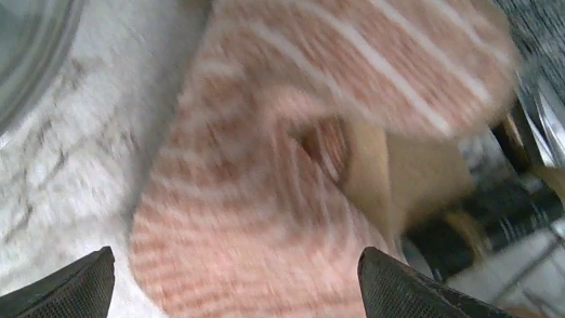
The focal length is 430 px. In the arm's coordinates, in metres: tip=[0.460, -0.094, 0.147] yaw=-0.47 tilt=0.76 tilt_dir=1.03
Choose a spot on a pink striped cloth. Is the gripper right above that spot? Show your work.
Pink striped cloth: pixel (248, 240)
Where the gripper would land: (224, 246)
Gap right in the image ≈ 0.009 m
Gap up in the image ≈ 0.004 m
Image right, in the arm's axes = (cos(yaw), sin(yaw)) = (cos(-0.47), sin(-0.47)) = (0.892, -0.453)
Image up, in the arm's axes = (-sin(yaw), cos(yaw)) = (0.453, 0.892)
Move = gap right · image right + gap up · image up = 0.009 · (0.892, -0.453) + 0.004 · (0.453, 0.892) = (0.010, -0.001) m
Goal = tip + move = (0.460, -0.094) + (0.010, -0.001) = (0.470, -0.095) m
Length of the move = √(0.010² + (-0.001)²) = 0.010 m
Lined up (within 0.02 m)? 0.010 < 0.02, so yes
